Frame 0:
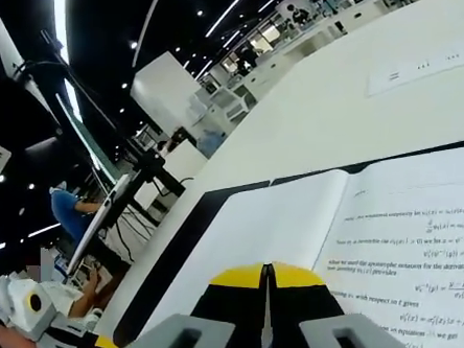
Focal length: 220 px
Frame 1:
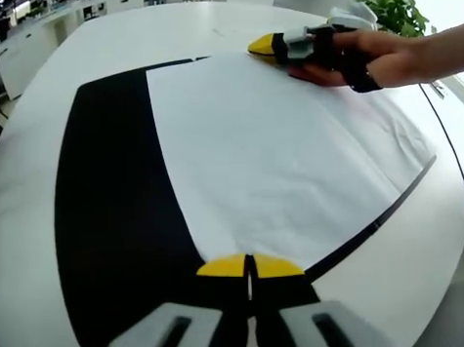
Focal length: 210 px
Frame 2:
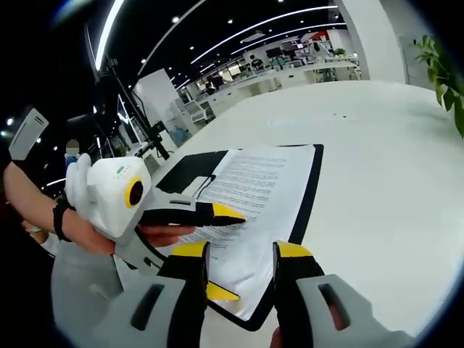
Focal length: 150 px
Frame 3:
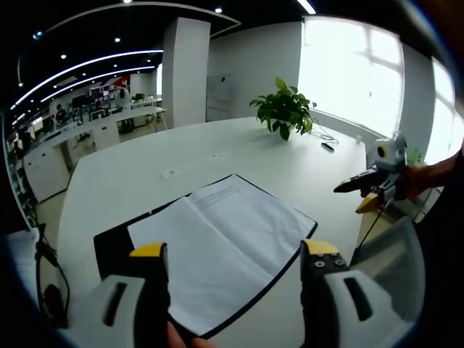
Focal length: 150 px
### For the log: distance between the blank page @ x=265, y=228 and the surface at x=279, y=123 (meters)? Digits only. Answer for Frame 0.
0.250

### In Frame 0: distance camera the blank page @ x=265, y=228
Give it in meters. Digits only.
0.182

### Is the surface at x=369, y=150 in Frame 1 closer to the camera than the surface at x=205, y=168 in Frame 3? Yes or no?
Yes.

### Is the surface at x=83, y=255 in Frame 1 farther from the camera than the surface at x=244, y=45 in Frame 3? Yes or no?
No.

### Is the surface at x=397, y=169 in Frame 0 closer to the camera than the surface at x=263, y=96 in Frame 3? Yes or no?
Yes.

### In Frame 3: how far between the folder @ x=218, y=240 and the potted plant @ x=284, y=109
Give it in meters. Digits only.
0.780

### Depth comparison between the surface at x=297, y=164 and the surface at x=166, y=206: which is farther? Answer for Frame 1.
surface at x=297, y=164

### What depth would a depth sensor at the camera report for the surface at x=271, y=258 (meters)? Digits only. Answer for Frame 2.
0.146

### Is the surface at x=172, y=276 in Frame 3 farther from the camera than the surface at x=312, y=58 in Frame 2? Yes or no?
No.

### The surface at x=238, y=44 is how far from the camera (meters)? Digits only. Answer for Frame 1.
0.337

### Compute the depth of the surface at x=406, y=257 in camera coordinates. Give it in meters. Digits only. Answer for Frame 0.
0.071

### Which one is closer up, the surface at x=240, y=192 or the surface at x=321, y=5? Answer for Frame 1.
surface at x=240, y=192

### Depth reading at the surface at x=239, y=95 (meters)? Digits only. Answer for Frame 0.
3.026

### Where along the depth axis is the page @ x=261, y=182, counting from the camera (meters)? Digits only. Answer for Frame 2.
0.253

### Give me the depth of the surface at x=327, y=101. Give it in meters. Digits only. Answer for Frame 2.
0.431

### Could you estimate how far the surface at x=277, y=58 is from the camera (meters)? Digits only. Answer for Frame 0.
2.351

